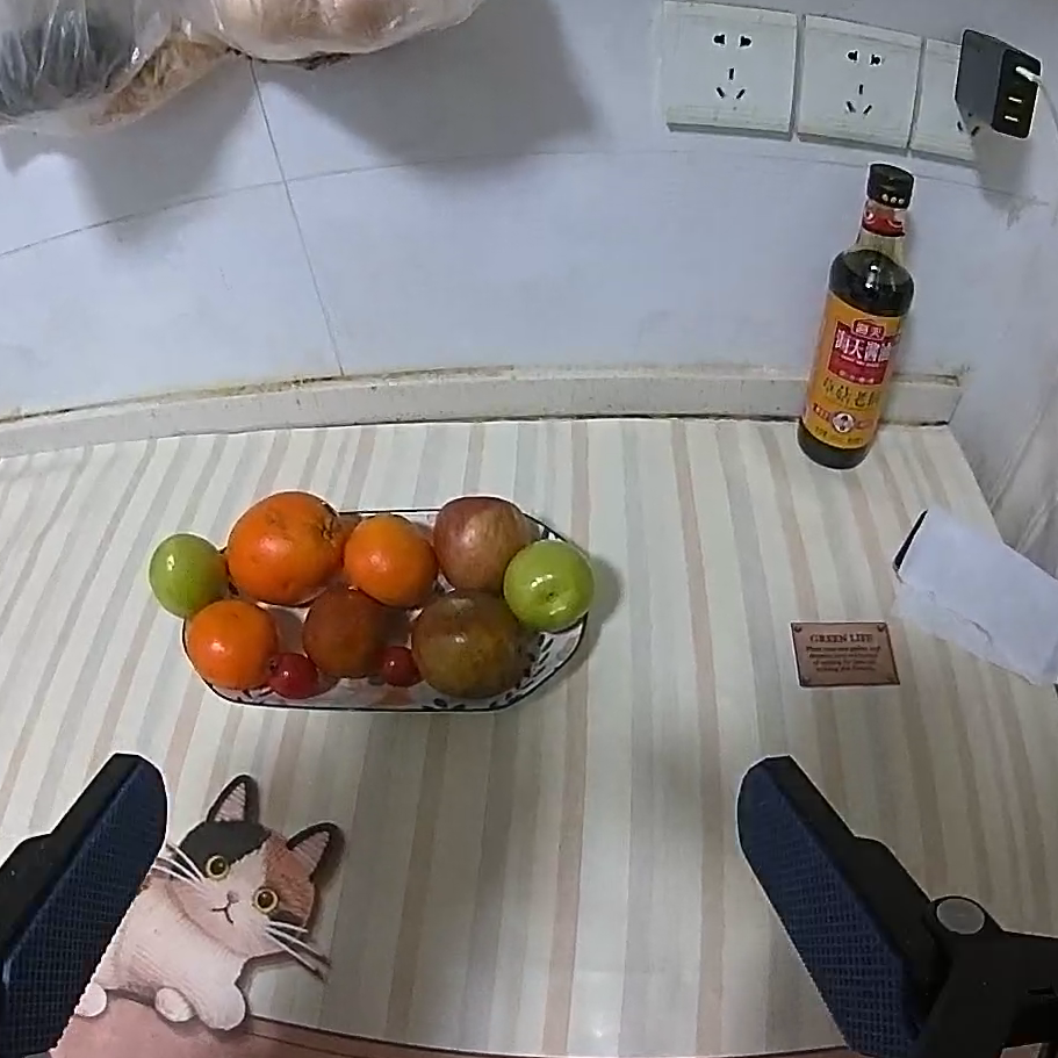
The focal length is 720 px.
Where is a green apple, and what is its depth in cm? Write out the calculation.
Pixel: (547, 580)
Edges: (549, 539), (549, 632)
Size in the image = 632 - 539 = 93 px
Physical size: about 5.4 cm
Distance from the camera = focal length * physical size / size in the image = 720 * 5.4 / 93 = 41.8 cm
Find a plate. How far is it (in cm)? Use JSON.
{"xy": [554, 653], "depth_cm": 43.1}
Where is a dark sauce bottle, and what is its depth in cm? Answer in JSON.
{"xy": [870, 286], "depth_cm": 39.3}
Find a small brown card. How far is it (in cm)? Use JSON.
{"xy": [832, 653], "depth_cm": 42.1}
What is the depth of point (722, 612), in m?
0.45
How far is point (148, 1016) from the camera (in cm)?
33.4
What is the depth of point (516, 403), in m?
0.58
